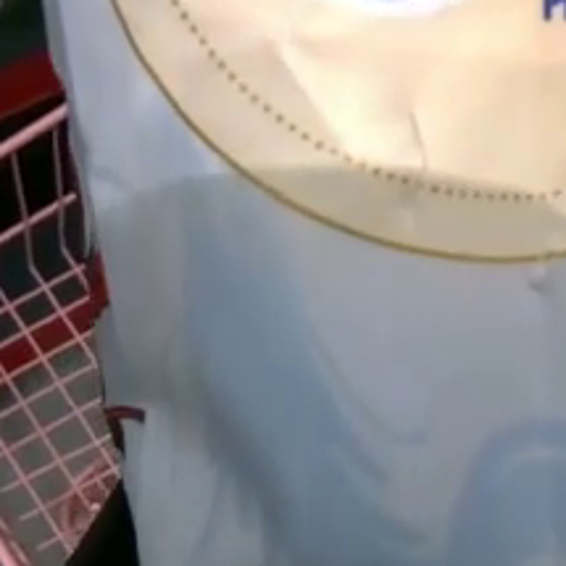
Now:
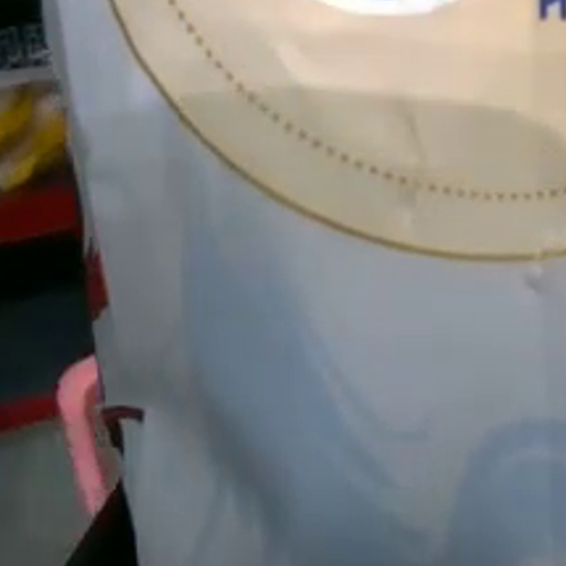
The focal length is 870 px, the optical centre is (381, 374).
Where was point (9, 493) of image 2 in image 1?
out of view
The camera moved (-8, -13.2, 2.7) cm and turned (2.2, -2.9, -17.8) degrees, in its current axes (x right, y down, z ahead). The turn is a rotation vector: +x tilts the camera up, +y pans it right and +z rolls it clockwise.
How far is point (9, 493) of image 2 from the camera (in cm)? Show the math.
Match in image 1: out of view, so can't triangulate
Depth by eye ~ 110.0 cm
